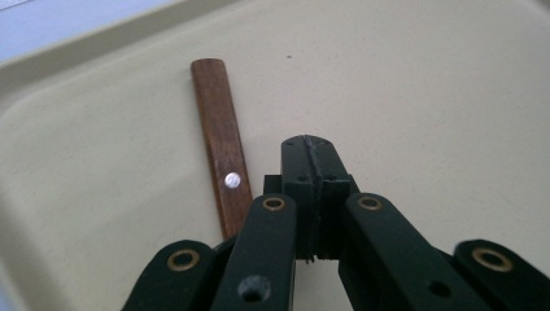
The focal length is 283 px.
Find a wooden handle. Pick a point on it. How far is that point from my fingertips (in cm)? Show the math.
Where the fingertips would meet: pixel (300, 160), depth ≈ 11.2 cm
Wooden handle: pixel (222, 152), depth ≈ 11.9 cm
Ahead = object depth - fingertip depth = 11.9 - 11.2 = 0.7 cm
Right of the fingertips ≈ -3.2 cm
Down from the fingertips ≈ -0.3 cm
Straight-line distance = √(ahead² + right² + down²) = √(0.7² + (-3.2)² + (-0.3)²) = 3.3 cm
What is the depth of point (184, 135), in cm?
12.7
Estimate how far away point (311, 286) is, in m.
0.113
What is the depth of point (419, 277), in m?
0.048
